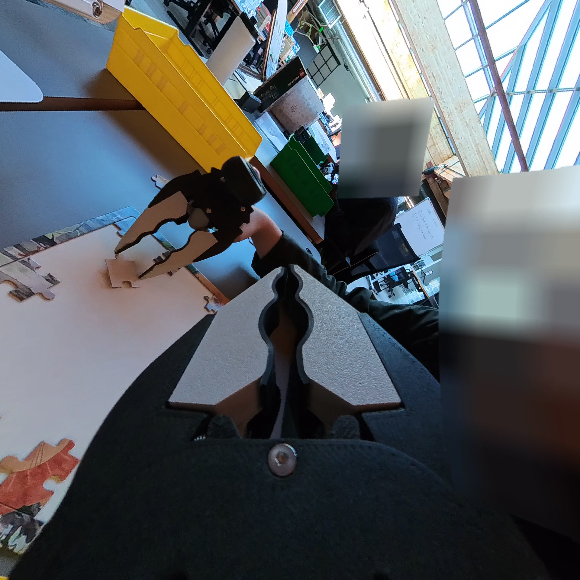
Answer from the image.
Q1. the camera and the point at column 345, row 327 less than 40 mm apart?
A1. no

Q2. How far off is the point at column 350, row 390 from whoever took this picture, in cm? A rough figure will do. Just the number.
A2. 7

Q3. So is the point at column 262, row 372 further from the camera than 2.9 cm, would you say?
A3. yes

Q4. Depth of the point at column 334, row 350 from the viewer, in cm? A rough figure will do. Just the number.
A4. 8

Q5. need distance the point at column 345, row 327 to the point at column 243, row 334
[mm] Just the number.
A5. 37

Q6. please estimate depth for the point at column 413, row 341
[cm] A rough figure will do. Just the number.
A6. 44

